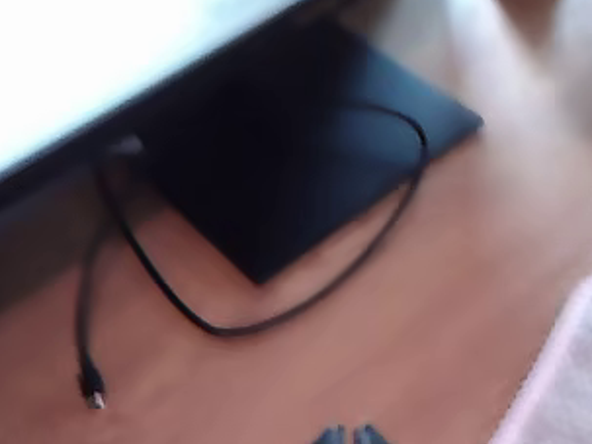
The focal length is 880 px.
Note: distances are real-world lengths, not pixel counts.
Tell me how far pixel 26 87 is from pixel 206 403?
0.17 metres

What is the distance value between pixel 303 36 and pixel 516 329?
272mm

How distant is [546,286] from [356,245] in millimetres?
106

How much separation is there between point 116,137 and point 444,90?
244 millimetres

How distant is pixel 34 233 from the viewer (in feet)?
1.75

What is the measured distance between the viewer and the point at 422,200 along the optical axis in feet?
1.69

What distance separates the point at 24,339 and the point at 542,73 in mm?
359

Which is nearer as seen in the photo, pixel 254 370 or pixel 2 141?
pixel 2 141

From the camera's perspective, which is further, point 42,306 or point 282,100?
point 282,100

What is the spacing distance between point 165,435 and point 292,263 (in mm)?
120

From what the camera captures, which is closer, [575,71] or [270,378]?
[270,378]

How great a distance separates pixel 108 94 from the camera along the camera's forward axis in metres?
0.40

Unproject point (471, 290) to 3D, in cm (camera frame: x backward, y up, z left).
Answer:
(-46.7, -3.6, -9.4)

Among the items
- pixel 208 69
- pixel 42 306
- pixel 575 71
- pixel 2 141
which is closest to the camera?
pixel 2 141

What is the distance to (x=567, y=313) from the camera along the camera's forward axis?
0.45m

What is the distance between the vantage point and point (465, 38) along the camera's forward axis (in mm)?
609

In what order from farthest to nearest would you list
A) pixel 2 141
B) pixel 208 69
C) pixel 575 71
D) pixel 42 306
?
pixel 575 71 > pixel 42 306 > pixel 208 69 > pixel 2 141

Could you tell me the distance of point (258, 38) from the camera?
44.1 centimetres

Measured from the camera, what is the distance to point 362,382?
0.44 metres

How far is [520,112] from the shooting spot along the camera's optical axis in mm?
554

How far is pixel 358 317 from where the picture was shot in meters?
0.46

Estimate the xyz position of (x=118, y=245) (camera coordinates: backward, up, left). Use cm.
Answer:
(-51.9, -1.4, 10.4)

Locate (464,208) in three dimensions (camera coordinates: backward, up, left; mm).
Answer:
(-507, 8, -97)
